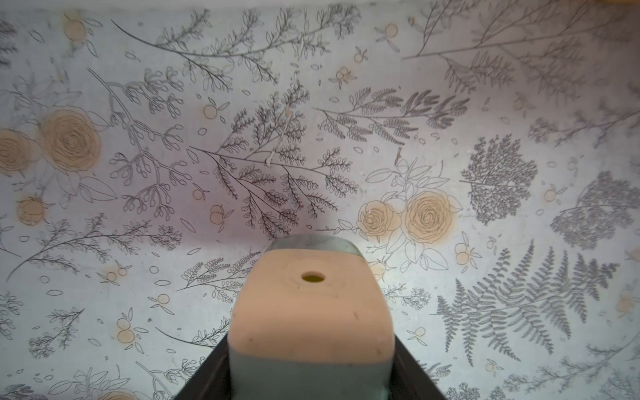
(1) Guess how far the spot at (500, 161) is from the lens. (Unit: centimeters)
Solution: 16.7 centimeters
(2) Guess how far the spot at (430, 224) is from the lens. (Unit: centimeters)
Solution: 17.2 centimeters
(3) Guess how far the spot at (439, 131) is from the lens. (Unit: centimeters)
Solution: 16.2 centimeters
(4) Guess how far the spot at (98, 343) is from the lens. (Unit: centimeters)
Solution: 17.4 centimeters
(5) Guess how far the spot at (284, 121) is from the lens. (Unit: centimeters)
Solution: 15.7 centimeters
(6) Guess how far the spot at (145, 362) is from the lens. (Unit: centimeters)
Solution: 17.8 centimeters
